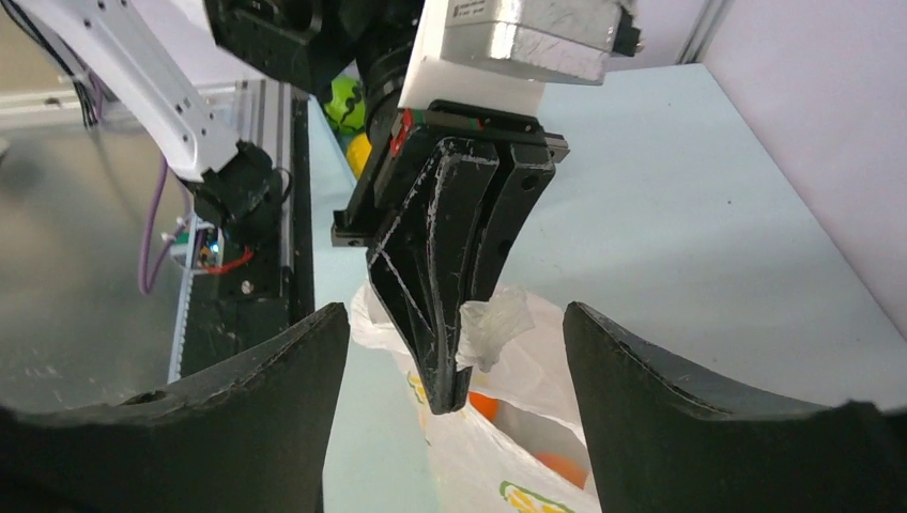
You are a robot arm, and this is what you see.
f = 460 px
To bring the tool in line with the orange fruit at <568, 464>, nudge it right.
To be level with the orange fruit at <568, 464>, the gripper must still advance 1.8 inches.
